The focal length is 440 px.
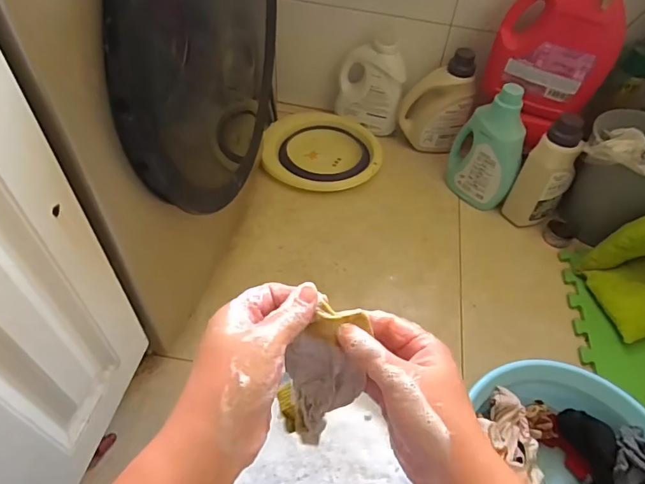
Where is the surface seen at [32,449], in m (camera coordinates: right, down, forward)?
(-0.291, 0.209, 0.461)

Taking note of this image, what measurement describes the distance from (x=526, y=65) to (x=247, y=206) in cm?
70.7

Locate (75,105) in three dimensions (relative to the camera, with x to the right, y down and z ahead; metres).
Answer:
(-0.233, -0.129, 0.433)

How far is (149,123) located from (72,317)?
23.3cm

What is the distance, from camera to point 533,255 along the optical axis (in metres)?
1.009

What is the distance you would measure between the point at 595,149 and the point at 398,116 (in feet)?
1.646

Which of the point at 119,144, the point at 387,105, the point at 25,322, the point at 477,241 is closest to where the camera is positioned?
the point at 25,322

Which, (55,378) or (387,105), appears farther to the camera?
(387,105)

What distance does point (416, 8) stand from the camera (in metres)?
1.088

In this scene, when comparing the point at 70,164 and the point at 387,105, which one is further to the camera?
the point at 387,105

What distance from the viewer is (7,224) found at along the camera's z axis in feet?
1.288

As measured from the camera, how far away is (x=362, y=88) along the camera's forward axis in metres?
1.216

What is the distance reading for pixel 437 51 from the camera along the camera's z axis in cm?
114.0

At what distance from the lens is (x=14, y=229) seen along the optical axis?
40.0cm

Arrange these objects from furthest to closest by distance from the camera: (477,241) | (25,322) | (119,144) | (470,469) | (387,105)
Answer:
1. (387,105)
2. (477,241)
3. (119,144)
4. (25,322)
5. (470,469)

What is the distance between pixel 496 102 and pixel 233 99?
556 millimetres

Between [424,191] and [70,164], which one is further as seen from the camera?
[424,191]

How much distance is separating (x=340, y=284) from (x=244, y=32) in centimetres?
51.4

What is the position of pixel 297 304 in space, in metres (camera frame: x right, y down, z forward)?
(-0.015, 0.040, 0.280)

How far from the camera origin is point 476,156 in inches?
40.21

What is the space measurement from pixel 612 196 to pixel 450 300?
1.523ft

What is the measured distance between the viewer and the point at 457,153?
111.1cm

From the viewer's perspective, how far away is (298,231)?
1.016 meters
